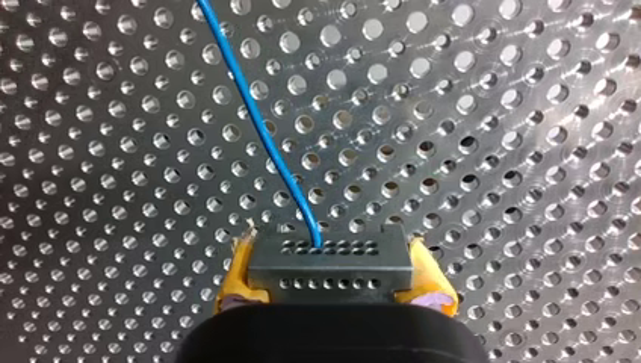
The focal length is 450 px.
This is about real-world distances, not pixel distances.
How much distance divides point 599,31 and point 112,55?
0.757 ft

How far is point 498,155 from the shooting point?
0.226 metres

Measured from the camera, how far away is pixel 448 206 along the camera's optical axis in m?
0.241

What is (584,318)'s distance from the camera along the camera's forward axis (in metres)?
0.254

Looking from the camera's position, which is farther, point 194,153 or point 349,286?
point 194,153

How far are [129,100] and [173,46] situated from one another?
4.0cm

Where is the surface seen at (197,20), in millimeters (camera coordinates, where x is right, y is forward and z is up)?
(-61, 221, 84)

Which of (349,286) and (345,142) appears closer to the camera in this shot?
(349,286)

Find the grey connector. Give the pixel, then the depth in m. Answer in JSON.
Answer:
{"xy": [330, 263], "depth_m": 0.114}

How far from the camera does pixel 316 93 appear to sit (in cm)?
22.6

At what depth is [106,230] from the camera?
0.279 metres

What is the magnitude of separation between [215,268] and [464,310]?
15.0cm

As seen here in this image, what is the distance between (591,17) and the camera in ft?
0.645

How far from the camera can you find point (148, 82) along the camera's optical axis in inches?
9.33

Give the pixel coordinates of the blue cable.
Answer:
[257, 120]

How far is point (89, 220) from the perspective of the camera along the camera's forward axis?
0.914ft

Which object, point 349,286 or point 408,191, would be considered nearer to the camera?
point 349,286

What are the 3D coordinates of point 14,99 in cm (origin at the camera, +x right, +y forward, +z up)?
(-17.1, 25.3, 5.3)

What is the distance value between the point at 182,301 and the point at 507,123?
0.716 feet
